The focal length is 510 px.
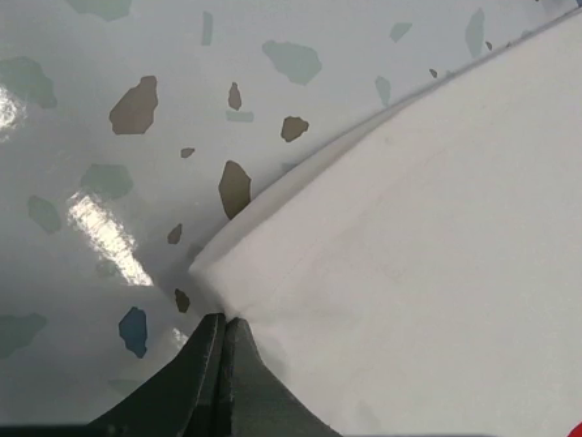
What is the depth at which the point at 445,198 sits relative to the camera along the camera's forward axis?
0.233 m

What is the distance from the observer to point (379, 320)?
21.2 cm

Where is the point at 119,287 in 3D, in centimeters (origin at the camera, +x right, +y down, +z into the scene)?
(-5.2, 2.1, 15.0)

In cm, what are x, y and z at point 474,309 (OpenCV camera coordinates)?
(8.8, 4.4, 24.9)

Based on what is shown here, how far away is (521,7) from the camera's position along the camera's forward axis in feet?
0.855

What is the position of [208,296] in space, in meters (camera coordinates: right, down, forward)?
(-0.028, 0.026, 0.167)

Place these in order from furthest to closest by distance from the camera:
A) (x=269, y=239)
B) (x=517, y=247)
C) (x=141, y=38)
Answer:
1. (x=517, y=247)
2. (x=269, y=239)
3. (x=141, y=38)

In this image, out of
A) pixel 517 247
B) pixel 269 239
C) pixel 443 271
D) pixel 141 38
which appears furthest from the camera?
pixel 517 247

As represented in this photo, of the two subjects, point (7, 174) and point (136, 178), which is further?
point (136, 178)

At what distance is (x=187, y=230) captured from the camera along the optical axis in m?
0.162

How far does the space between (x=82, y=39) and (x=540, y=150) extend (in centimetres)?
23.1

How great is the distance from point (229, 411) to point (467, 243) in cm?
18.8

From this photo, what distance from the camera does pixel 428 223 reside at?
227 mm

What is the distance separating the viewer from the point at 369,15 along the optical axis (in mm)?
204

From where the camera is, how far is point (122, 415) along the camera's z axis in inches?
3.01

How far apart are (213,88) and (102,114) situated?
38 mm

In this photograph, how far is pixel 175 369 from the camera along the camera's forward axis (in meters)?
0.099

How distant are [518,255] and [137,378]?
20.1cm

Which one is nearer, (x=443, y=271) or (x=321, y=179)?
(x=321, y=179)

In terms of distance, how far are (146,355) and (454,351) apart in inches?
5.96

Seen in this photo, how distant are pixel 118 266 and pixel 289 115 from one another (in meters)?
0.080

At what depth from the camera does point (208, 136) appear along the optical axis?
6.51 inches
